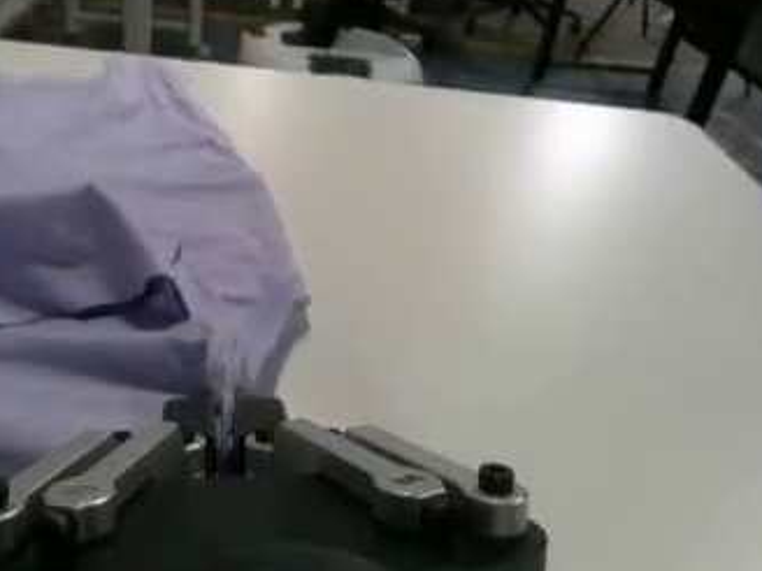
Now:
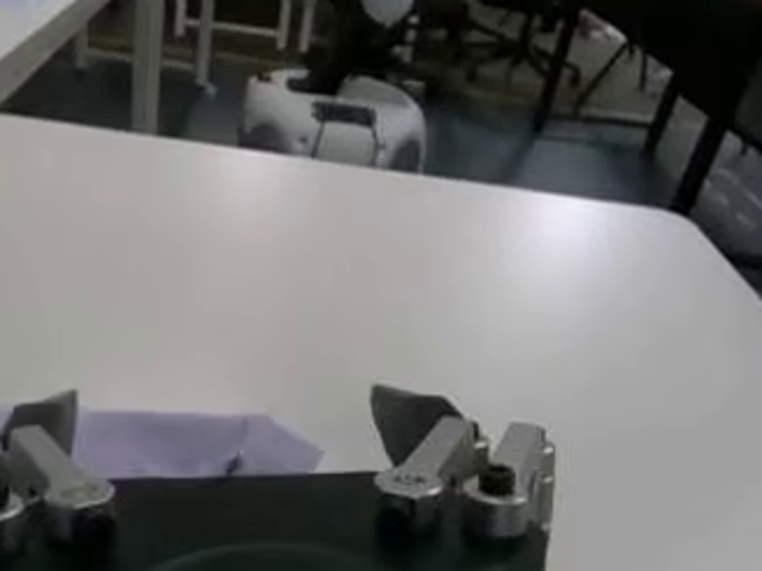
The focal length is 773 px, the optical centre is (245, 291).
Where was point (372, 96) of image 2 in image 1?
[368, 47]
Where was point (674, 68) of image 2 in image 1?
[676, 7]
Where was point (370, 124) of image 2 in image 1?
[366, 74]
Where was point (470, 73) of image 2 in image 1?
[468, 24]
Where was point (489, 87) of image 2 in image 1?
[487, 37]
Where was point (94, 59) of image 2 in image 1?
[85, 22]
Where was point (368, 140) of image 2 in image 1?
hidden
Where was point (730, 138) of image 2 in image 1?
[732, 78]
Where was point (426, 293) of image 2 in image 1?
[420, 192]
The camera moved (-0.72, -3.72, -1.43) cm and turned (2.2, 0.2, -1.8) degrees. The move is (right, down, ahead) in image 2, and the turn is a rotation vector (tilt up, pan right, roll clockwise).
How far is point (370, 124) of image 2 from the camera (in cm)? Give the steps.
In image 1: (366, 74)
Lens distortion: small
Corrected for the turn = (366, 74) rotated by (-2.2, -0.2, 1.8) degrees = (368, 110)
Parallax in y = 110 - 124 = -14 px
Pixels from centre = 110 - 291 = -181 px
Depth = (focal length · move down - pixels from centre · move ahead) / parallax = (773 · (-3.72) - (-181) · (-1.43)) / (-14) = (-2875.56 - 258.83) / (-14) = -3134.39 / (-14) = 223.9 cm
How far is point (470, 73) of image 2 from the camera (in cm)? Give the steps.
In image 1: (468, 24)
Lens distortion: small
Corrected for the turn = (468, 24) rotated by (-2.2, -0.2, 1.8) degrees = (470, 64)
Parallax in y = 64 - 73 = -9 px, too small to triangulate
Depth ≈ 355.4 cm
